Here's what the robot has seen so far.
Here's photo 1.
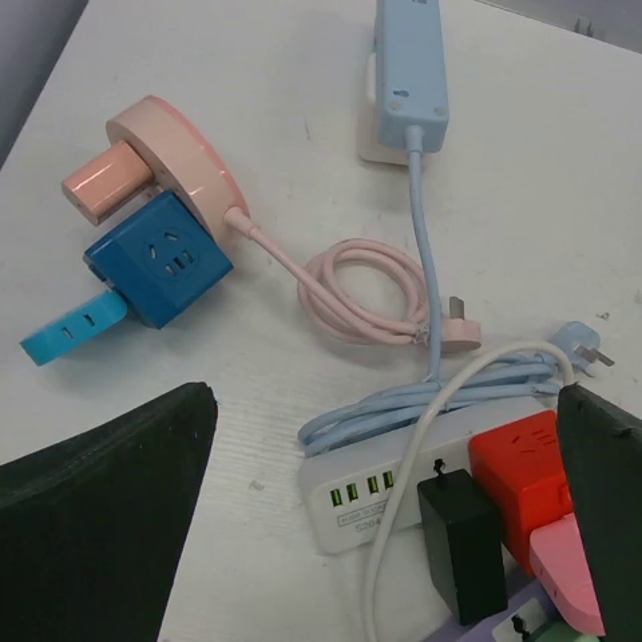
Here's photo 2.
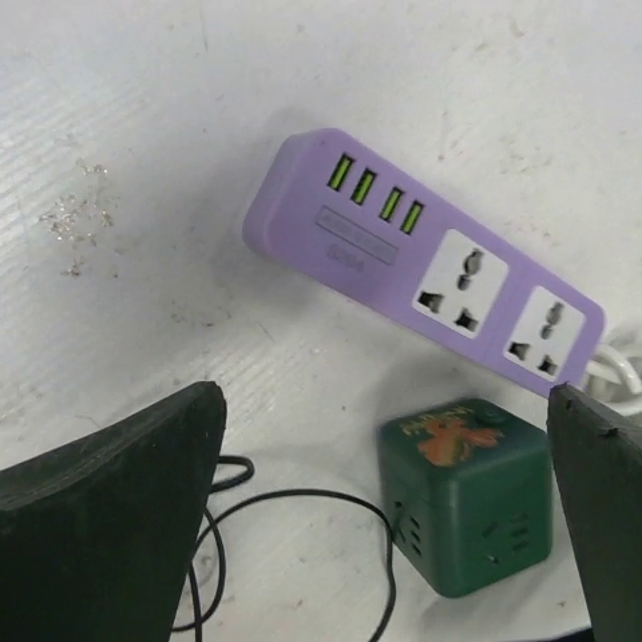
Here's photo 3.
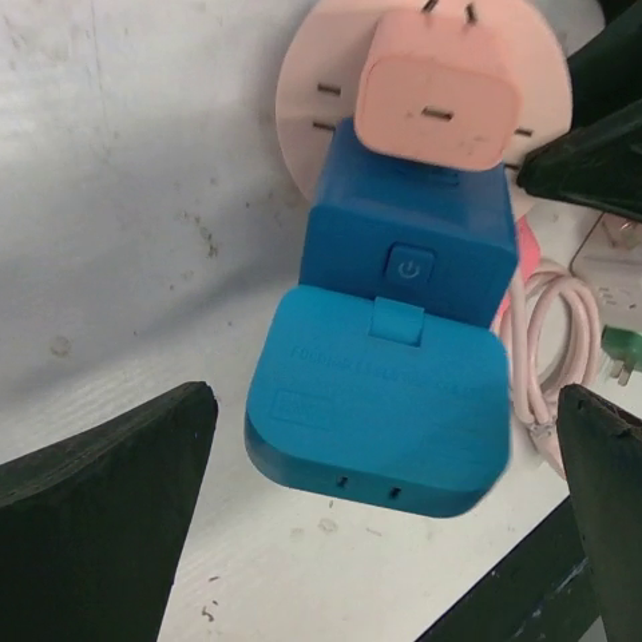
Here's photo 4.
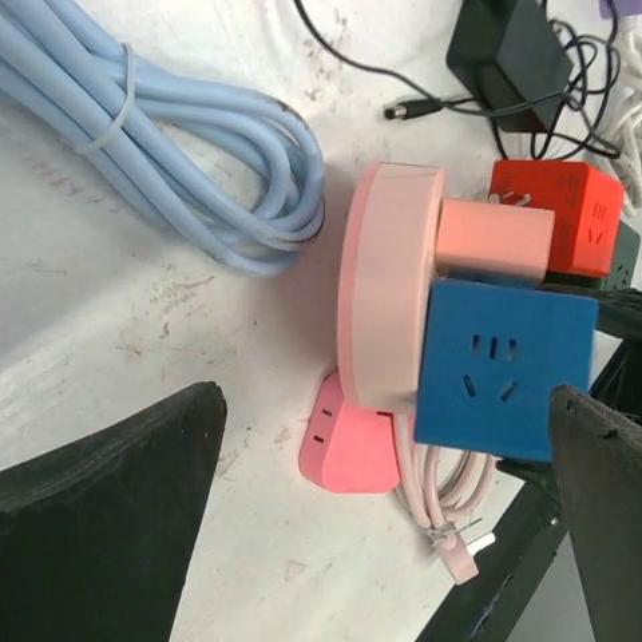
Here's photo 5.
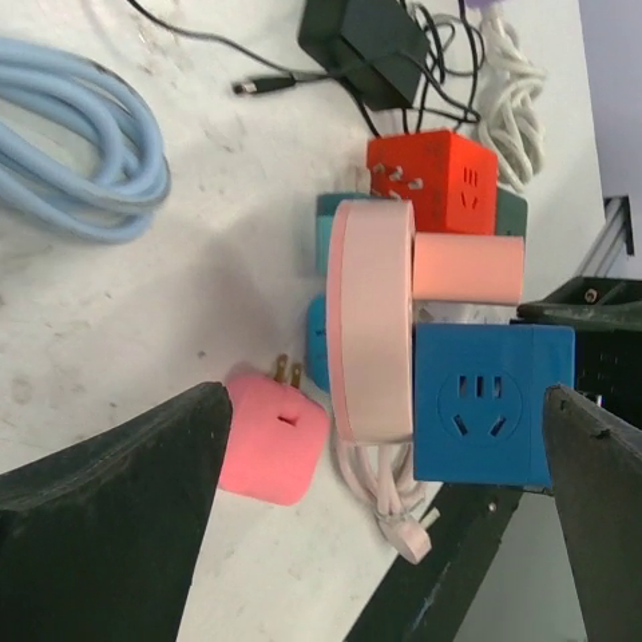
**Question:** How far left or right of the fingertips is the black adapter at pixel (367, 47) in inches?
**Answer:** left by 0.6

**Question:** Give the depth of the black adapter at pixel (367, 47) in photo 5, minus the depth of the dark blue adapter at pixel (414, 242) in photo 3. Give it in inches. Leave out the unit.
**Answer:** 6.0

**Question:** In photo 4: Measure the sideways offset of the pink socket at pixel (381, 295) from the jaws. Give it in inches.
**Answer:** left by 0.1

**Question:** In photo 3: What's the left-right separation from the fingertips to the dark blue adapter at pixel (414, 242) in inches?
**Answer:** right by 0.3

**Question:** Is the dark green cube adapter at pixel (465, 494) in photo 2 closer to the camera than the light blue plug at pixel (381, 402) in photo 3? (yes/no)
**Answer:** no

